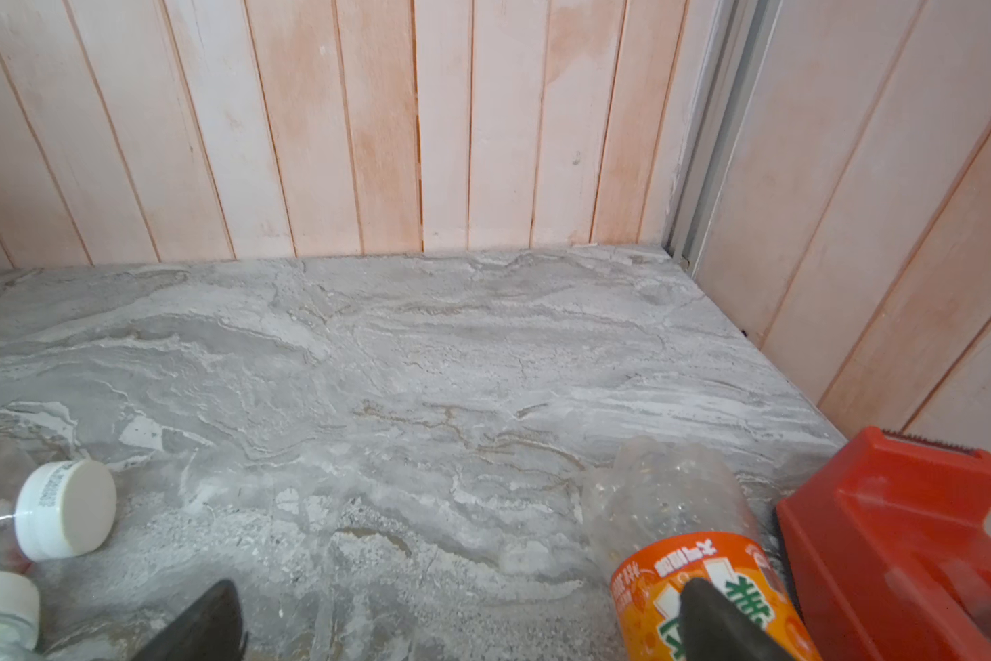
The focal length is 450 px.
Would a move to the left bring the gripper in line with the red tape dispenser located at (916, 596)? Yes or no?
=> no
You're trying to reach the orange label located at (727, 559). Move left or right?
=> right
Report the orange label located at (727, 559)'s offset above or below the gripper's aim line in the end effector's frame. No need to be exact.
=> down by 4 cm
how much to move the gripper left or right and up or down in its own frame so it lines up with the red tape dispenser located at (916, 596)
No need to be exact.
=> right by 14 cm, down by 4 cm
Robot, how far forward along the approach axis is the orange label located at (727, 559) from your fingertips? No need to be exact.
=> 4 cm
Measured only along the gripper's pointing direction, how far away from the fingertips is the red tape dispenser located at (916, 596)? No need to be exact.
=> 3 cm
